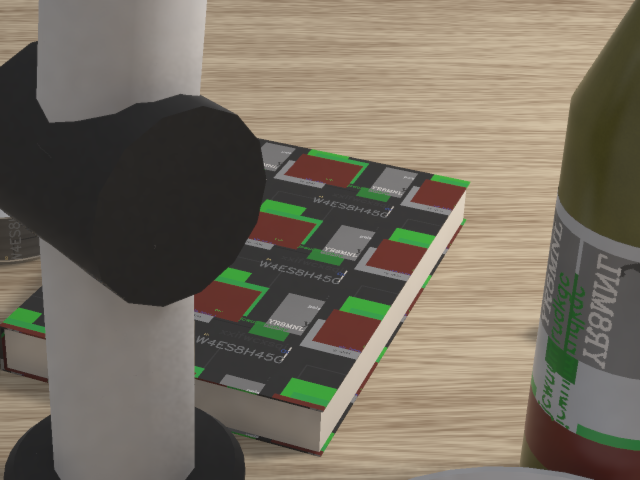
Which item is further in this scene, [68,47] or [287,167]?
[287,167]

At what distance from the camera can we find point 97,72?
1.492ft

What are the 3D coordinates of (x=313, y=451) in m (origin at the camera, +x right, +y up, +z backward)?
(-0.003, -0.093, -0.626)

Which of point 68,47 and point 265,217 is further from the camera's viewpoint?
point 265,217

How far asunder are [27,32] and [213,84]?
0.537 ft

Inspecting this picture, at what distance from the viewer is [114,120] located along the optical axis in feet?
1.502

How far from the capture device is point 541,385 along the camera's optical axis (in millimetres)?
553

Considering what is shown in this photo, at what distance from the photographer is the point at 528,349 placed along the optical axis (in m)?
0.705

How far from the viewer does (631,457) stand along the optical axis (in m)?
0.536

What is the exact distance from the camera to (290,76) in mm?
990

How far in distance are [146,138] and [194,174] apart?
2.7cm

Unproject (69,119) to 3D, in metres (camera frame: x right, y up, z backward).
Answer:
(-0.082, 0.040, -0.465)

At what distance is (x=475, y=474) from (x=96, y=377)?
149 millimetres

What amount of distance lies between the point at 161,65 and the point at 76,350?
11.4cm

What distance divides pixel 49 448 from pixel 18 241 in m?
0.203

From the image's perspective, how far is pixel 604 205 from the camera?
495mm

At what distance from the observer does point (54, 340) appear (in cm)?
51.5

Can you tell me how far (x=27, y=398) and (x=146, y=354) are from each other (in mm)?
165

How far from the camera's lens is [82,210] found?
45.4cm

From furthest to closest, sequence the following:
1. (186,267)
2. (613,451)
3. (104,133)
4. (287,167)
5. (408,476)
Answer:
(287,167) → (408,476) → (613,451) → (186,267) → (104,133)

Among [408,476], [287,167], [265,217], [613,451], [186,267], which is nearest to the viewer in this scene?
[186,267]

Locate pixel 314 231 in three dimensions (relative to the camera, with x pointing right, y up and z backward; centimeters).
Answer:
(-0.3, 0.4, -74.8)

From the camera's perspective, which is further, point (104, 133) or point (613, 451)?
point (613, 451)
